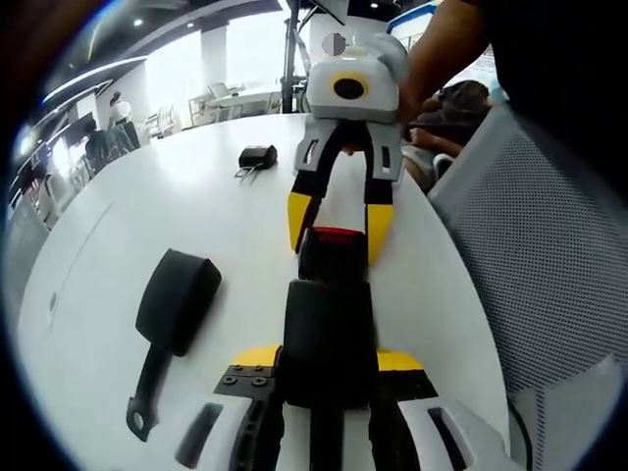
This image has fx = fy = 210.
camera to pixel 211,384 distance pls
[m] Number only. 0.10
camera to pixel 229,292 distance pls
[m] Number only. 0.15
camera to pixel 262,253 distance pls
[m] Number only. 0.18
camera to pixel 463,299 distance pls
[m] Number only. 0.15
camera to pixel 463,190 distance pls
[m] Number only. 0.21
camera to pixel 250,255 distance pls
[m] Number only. 0.18
